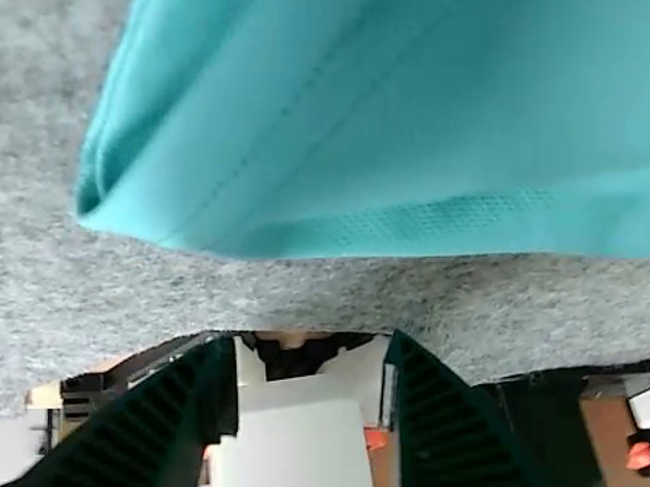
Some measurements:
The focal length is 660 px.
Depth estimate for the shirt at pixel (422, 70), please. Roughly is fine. It's about 0.11m away.
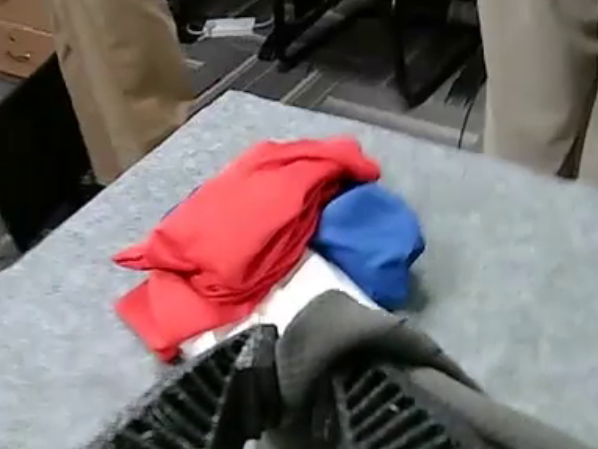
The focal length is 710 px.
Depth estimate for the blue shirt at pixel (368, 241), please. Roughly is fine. It's about 0.51m away.
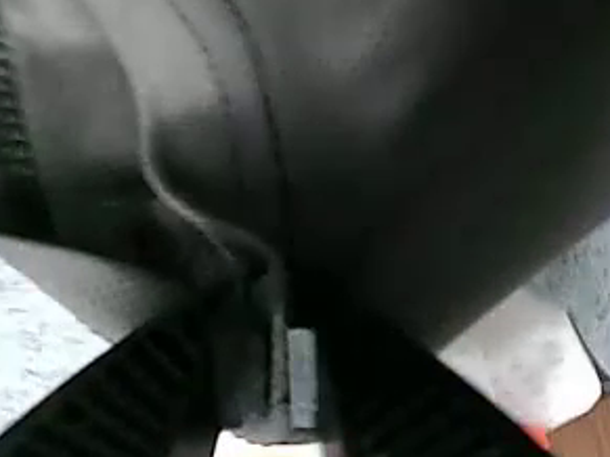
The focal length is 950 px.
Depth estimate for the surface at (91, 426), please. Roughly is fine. It's about 0.10m away.
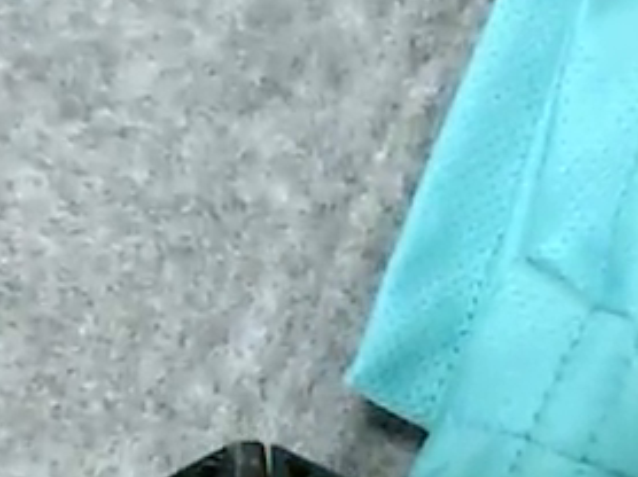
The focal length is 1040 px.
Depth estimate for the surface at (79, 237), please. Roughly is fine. It's about 0.14m away.
